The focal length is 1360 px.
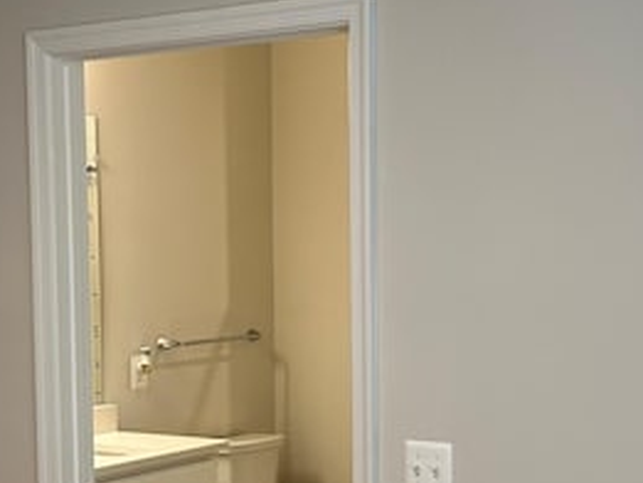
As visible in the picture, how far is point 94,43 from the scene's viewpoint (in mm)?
3169

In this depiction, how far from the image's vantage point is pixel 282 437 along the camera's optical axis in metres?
5.23

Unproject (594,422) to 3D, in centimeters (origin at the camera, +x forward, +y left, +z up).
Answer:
(252, -51, -34)

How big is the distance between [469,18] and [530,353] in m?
0.65

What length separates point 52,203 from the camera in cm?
324

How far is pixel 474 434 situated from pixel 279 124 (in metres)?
2.98

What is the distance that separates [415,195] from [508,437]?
0.51 m

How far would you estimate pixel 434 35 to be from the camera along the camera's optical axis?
8.87 feet

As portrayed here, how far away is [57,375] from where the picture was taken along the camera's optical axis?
3.24 metres

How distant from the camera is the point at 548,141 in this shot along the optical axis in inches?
101

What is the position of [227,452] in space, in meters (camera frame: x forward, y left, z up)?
(4.90, 0.34, -0.76)

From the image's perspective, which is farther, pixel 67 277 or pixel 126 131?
pixel 126 131

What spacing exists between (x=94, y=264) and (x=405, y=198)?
225 centimetres

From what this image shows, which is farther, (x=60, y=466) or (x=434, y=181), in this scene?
(x=60, y=466)

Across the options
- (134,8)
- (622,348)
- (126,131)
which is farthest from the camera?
(126,131)

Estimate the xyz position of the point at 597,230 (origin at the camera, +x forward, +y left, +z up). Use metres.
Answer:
(2.52, -0.51, 0.02)

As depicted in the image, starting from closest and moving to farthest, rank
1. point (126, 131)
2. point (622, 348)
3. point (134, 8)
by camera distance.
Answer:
point (622, 348), point (134, 8), point (126, 131)

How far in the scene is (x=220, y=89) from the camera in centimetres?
524

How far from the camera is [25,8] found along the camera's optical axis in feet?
10.8

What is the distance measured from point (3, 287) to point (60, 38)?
0.62 m

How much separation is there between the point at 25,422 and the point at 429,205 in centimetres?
121

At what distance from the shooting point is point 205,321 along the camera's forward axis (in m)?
5.13

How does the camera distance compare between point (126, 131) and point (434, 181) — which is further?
point (126, 131)
